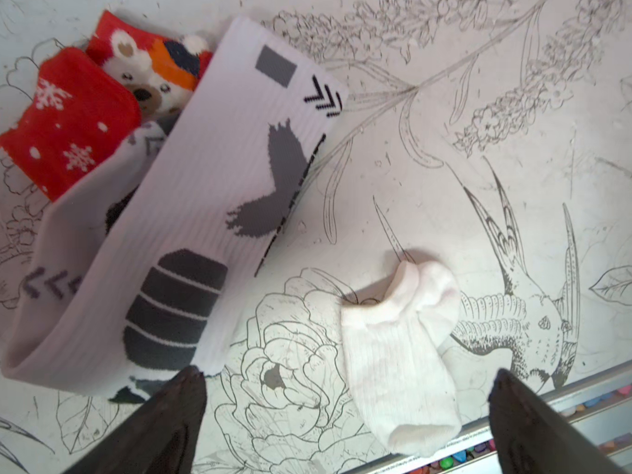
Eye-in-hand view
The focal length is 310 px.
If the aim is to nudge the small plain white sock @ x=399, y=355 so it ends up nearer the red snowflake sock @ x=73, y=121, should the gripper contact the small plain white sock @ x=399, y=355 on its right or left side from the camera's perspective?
right
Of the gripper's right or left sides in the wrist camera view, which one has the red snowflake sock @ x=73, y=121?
left
